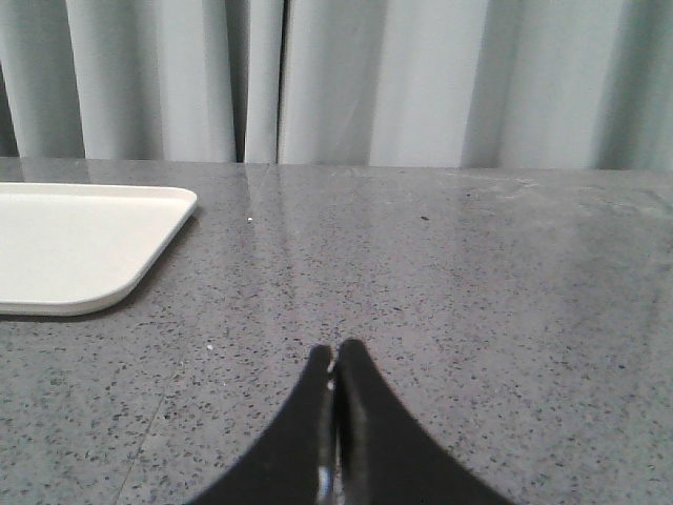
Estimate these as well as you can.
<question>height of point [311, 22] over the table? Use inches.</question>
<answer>6.5 inches.</answer>
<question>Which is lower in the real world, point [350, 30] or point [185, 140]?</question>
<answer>Point [185, 140].</answer>
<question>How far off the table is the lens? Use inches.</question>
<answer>6.6 inches.</answer>
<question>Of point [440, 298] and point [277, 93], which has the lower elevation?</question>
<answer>Point [440, 298].</answer>
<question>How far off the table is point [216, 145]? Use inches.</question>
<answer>0.8 inches.</answer>
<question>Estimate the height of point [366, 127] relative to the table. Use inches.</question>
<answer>1.7 inches.</answer>
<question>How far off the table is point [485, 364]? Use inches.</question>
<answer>0.0 inches.</answer>
